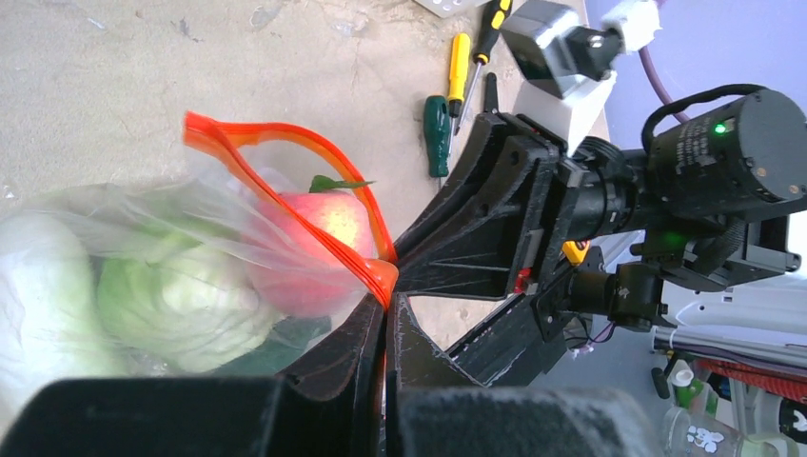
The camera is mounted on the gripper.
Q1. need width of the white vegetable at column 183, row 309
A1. 69 millimeters or so.

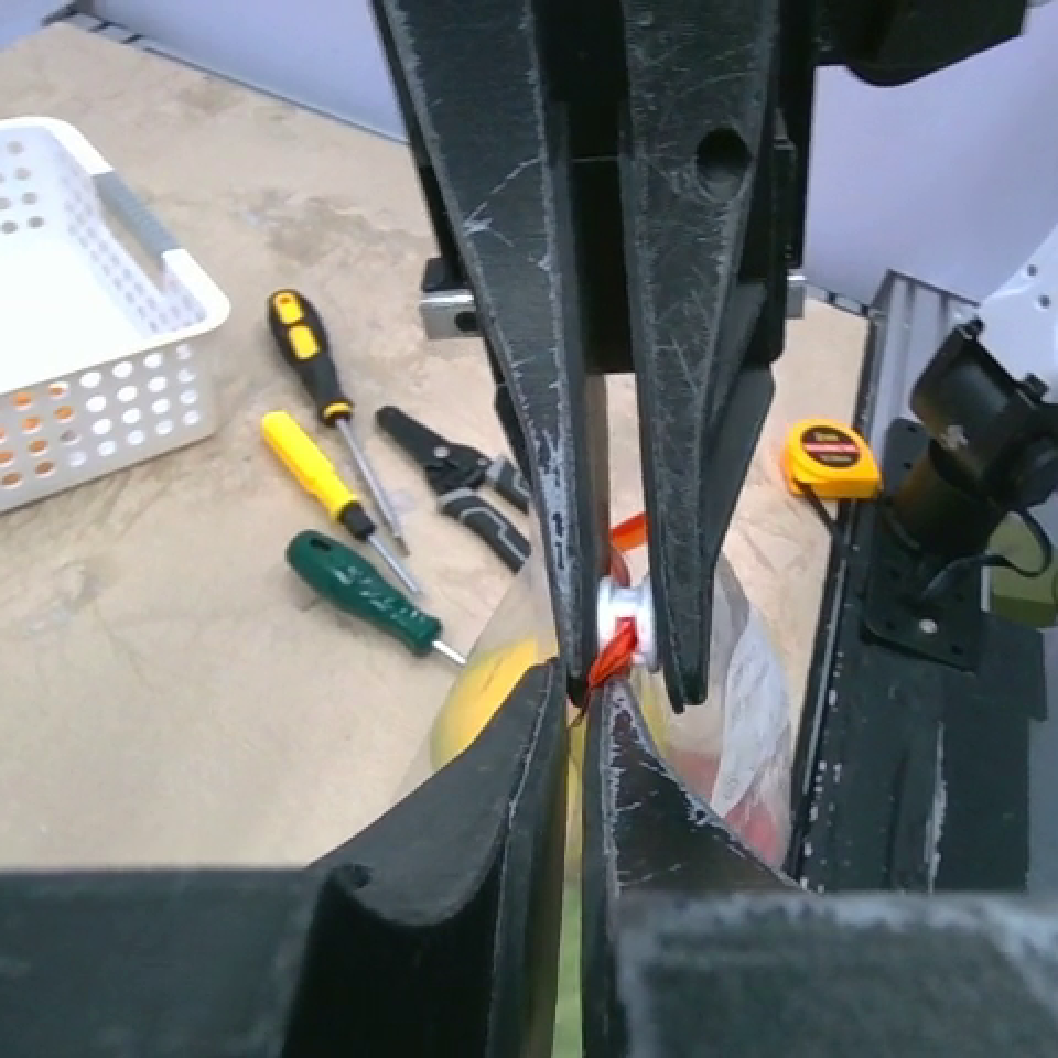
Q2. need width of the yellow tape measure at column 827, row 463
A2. 60 millimeters or so.

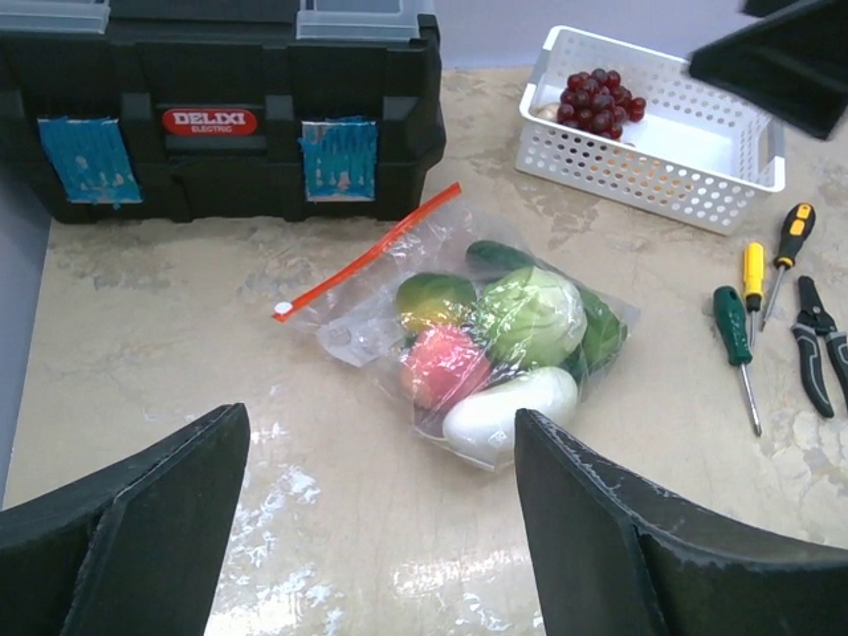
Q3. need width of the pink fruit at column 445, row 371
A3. 67 millimeters or so.

